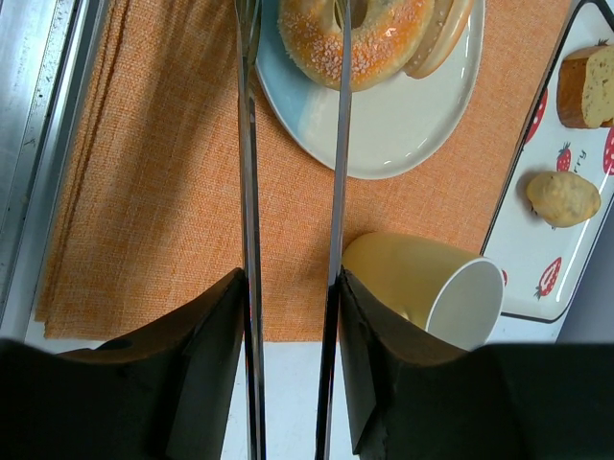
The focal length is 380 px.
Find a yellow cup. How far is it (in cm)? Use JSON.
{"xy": [395, 273], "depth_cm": 25.0}
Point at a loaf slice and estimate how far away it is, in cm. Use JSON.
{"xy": [585, 95], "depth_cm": 39.9}
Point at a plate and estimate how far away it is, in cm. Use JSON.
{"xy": [395, 136], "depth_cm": 29.2}
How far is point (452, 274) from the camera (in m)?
0.222
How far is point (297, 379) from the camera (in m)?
0.321
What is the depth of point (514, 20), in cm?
33.3
